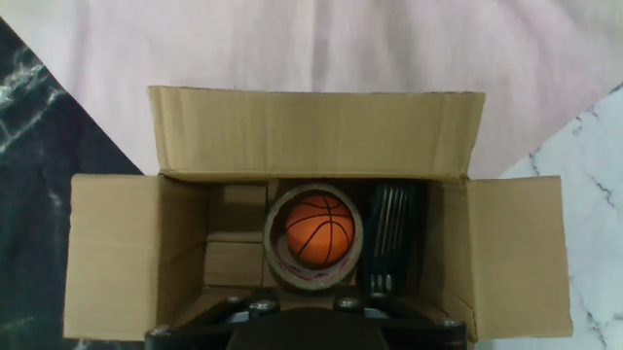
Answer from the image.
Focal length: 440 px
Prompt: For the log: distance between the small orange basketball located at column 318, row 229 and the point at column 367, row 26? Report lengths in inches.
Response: 8.3 in

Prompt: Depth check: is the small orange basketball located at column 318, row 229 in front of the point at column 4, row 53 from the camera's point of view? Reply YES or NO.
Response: YES

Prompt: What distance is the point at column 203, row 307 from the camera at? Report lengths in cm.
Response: 36.3 cm

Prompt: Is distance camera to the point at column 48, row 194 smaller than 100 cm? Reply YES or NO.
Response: YES

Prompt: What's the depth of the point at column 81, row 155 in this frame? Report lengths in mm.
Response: 421 mm

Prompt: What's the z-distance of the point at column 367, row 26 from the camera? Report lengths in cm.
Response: 43.5 cm

